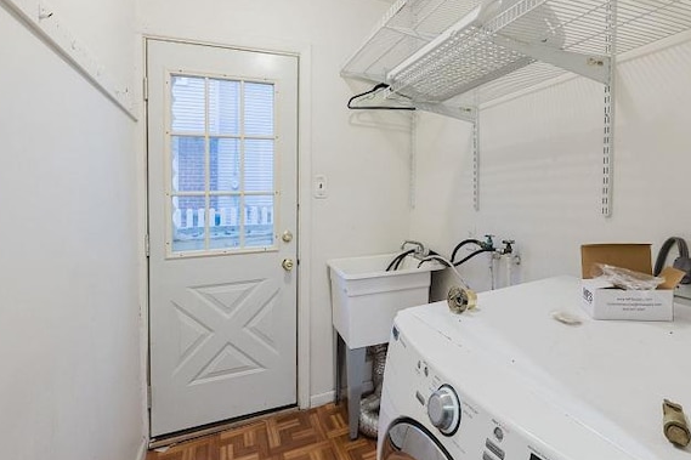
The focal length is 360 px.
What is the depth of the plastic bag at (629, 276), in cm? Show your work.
Opposite edges: (597, 267), (662, 282)
Physical size ~ 16.2 cm
Apparent size = sqrt((662 - 597)**2 + (282 - 267)**2) = 67 px
Depth = focal length * physical size / apparent size = 360 * 16.2 / 67 = 87.0 cm
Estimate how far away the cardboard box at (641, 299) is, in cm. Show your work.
Opposite edges: (581, 274), (684, 274)
Physical size ~ 23.0 cm
Apparent size = 684 - 581 = 103 px
Depth = focal length * physical size / apparent size = 360 * 23.0 / 103 = 80.4 cm
